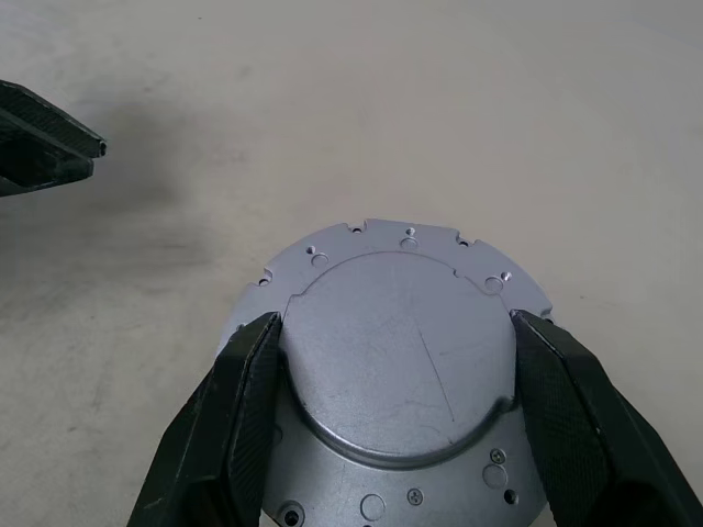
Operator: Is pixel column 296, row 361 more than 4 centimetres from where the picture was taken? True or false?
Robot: True.
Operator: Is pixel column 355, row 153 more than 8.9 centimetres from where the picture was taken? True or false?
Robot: True.
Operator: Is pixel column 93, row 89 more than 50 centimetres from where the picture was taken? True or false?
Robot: False.
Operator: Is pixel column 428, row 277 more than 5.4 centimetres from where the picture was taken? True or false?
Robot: True.
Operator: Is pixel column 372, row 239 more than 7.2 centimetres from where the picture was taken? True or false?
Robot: True.
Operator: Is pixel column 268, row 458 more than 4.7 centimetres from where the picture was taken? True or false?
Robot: True.
